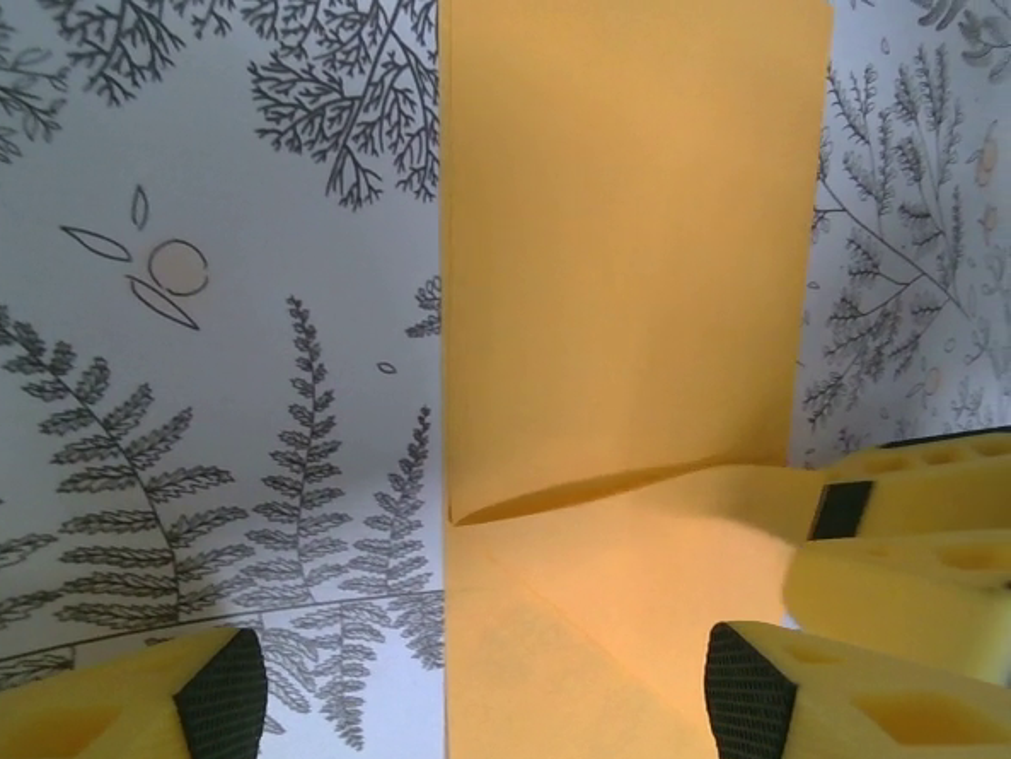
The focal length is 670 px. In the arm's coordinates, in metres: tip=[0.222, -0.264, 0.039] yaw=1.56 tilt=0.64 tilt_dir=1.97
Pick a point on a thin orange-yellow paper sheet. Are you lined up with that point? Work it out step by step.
Thin orange-yellow paper sheet: pixel (629, 140)
Where the gripper would land if lowered straight down: (397, 584)
Gap right in the picture ≈ 0.051 m
Gap up in the picture ≈ 0.076 m
Picture right, in the arm's axes = (cos(yaw), sin(yaw)) = (cos(1.56), sin(1.56)) = (0.011, 1.000)
Picture up, in the arm's axes = (-sin(yaw), cos(yaw)) = (-1.000, 0.011)
Move = gap right × picture right + gap up × picture up = 0.051 × (0.011, 1.000) + 0.076 × (-1.000, 0.011) = (-0.075, 0.052) m
New position = tip + move = (0.222, -0.264) + (-0.075, 0.052) = (0.147, -0.212) m
Length of the move = √((-0.075)² + 0.052²) = 0.091 m
Lined up (within 0.02 m)? 0.091 ≥ 0.02, so no
